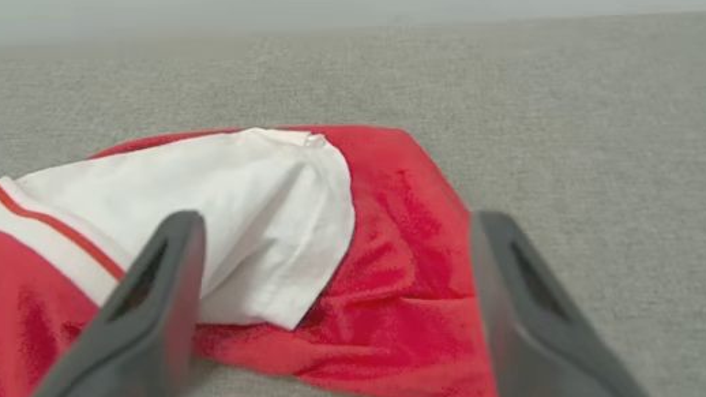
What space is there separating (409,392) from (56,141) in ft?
0.78

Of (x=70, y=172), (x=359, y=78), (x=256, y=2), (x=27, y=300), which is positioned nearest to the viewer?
(x=27, y=300)

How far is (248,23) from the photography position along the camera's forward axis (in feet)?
1.99

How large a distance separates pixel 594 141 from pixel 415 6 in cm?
30.9

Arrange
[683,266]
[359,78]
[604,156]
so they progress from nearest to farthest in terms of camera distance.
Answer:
[683,266], [604,156], [359,78]

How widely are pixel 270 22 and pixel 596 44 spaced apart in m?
0.31

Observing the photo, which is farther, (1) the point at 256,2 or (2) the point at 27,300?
(1) the point at 256,2

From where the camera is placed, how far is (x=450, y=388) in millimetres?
216

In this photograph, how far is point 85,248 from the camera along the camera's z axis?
200 mm

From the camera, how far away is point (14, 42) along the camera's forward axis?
632 mm

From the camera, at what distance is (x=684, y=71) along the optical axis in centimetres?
36.5

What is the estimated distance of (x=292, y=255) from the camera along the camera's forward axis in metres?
0.23

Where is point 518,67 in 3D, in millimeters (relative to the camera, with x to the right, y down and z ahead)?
(93, -74, 376)

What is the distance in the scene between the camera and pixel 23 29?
24.37 inches

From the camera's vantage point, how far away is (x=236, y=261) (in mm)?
227

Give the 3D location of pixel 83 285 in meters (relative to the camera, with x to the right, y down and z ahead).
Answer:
(-0.080, 0.026, 0.195)

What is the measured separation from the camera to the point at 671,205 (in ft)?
0.95

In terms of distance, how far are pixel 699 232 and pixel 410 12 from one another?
0.38m

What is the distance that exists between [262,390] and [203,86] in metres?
0.20

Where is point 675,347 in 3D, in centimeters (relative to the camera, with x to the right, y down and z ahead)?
(11.5, 5.3, 24.0)

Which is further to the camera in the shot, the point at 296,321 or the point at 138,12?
the point at 138,12

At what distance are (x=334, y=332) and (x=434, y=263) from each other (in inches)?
1.76

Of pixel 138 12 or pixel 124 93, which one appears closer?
pixel 124 93
